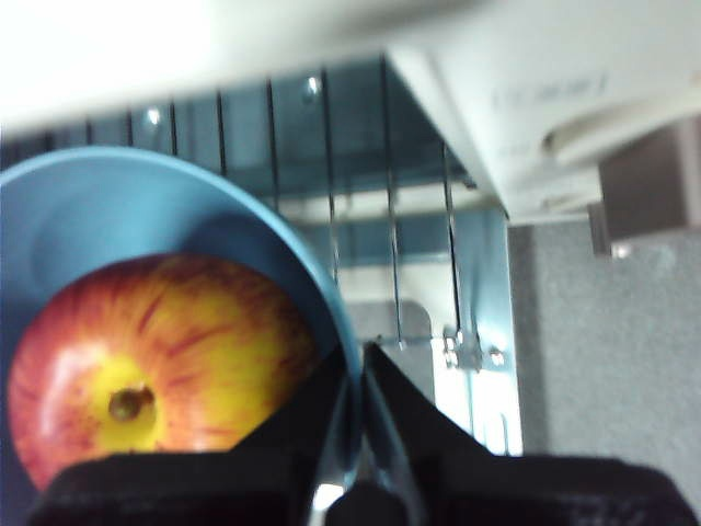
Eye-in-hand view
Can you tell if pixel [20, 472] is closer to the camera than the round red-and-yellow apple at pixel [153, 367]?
no
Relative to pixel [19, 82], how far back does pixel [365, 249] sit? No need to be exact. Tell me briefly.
6 in.
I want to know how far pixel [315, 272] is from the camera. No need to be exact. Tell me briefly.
Roughly 4 in.
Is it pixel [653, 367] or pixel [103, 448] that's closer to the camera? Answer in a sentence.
It looks like pixel [103, 448] is nearer.
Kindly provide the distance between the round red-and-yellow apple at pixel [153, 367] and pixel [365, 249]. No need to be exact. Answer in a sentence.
It's about 5 in.
